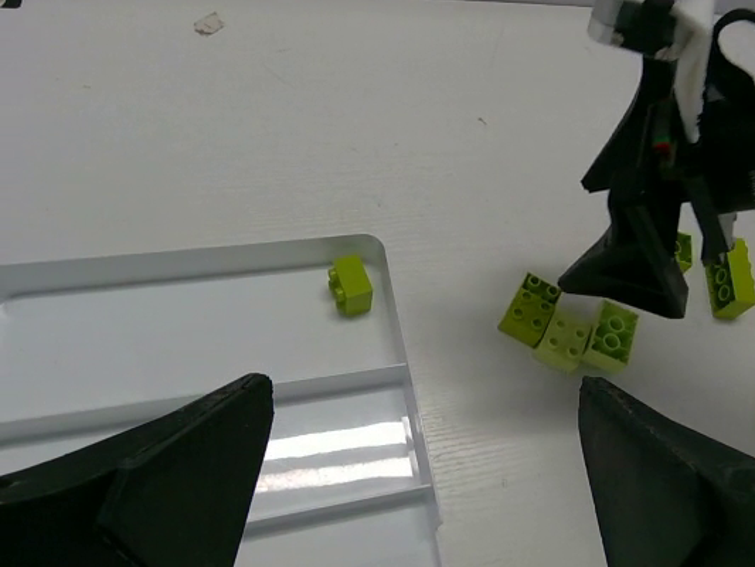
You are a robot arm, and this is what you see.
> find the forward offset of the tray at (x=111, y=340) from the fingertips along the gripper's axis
0.145 meters
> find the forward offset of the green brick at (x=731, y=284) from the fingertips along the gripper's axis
0.238 meters
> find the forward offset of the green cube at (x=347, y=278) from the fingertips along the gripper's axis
0.191 meters
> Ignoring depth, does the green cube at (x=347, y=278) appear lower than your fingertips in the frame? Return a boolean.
False
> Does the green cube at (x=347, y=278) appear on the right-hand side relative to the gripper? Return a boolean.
False
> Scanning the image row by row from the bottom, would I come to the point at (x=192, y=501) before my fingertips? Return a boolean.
True
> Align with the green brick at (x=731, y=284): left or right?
Right
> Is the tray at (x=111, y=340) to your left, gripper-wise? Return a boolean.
True
